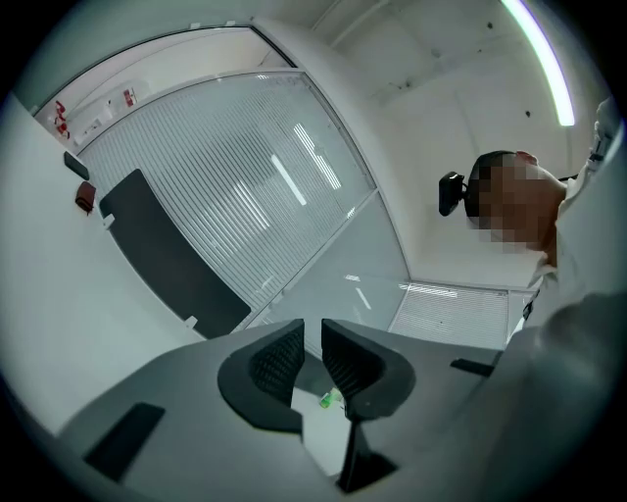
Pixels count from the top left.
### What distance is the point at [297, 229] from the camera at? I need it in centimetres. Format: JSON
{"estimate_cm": 81.2}

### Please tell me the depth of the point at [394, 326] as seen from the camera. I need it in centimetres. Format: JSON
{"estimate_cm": 141.2}

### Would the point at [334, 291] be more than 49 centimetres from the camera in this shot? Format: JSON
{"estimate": true}

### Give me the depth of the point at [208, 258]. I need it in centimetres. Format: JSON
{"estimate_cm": 56.3}

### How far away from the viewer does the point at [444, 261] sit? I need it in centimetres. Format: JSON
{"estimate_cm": 132.3}

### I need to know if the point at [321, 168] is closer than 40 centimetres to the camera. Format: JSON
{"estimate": false}

